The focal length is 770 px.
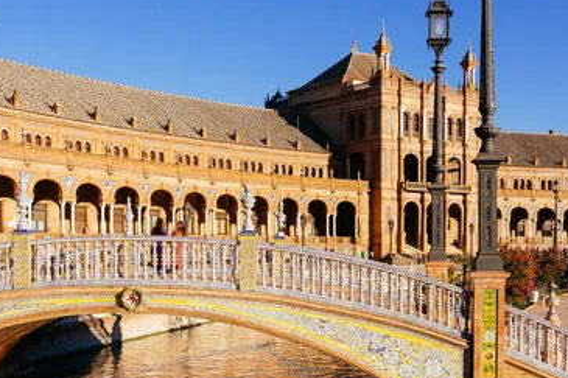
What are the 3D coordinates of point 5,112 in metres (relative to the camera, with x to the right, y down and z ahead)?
(-18.19, -4.97, 48.82)

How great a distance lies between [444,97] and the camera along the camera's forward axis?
242 feet

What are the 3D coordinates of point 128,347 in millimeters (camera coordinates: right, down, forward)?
(-5749, 5866, 28205)

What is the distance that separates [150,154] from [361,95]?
24.8m

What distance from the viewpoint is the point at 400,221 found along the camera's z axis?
242 ft

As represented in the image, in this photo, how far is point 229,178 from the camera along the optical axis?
60418 millimetres

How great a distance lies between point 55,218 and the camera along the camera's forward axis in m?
50.4

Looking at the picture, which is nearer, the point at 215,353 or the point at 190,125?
the point at 215,353

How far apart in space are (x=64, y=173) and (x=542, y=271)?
2777cm

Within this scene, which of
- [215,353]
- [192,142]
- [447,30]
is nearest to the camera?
[447,30]

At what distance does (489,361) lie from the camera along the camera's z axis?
14.4m

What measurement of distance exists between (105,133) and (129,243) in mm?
42569

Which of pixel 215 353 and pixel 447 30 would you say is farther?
pixel 215 353

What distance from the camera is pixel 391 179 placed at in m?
74.0

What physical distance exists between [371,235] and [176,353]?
48081 mm

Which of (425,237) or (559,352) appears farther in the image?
(425,237)

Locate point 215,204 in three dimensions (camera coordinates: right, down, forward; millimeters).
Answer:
(-5413, 1227, 60484)

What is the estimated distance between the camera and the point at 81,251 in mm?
16012

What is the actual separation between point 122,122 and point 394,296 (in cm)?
4709

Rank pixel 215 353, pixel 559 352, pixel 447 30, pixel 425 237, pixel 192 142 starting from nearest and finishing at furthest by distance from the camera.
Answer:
1. pixel 559 352
2. pixel 447 30
3. pixel 215 353
4. pixel 192 142
5. pixel 425 237

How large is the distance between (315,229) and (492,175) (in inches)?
2325

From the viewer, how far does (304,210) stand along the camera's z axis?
6754 cm

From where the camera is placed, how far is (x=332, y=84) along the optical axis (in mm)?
80215
